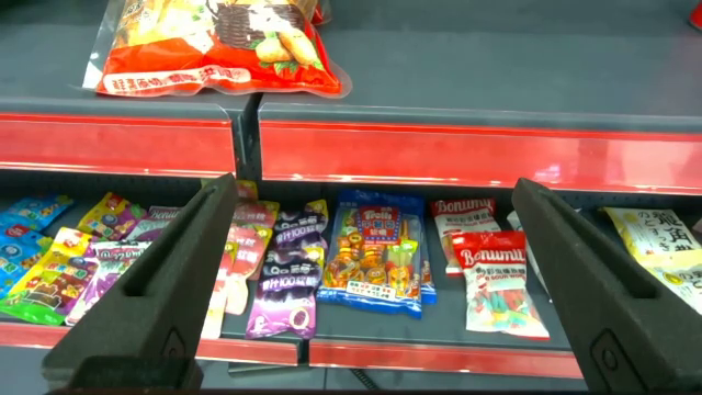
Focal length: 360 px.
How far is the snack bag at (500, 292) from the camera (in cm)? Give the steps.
Physical size ≈ 13.5 cm
Edges: (491, 233), (507, 332)
Apparent size = √((507 - 491)² + (332 - 233)²) = 100 px
Depth = focal length · physical size / apparent size = 360 · 13.5 / 100 = 48.6 cm
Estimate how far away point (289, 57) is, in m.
0.246
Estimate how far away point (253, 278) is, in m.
0.483
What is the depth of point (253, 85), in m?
0.248
